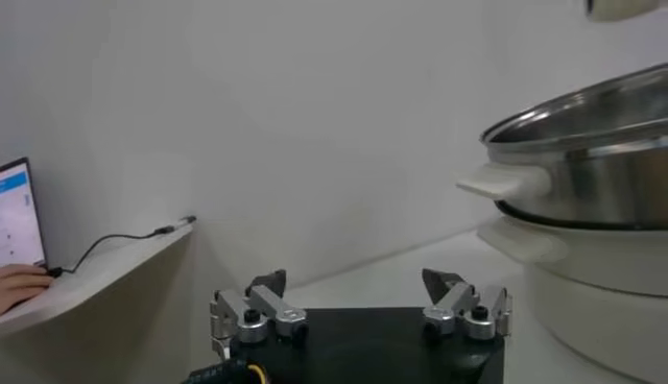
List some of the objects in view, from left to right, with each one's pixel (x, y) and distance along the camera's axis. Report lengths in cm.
laptop: [21, 237]; 68.2 cm
white electric pot: [626, 261]; 24.1 cm
white electric pot: [626, 333]; 26.3 cm

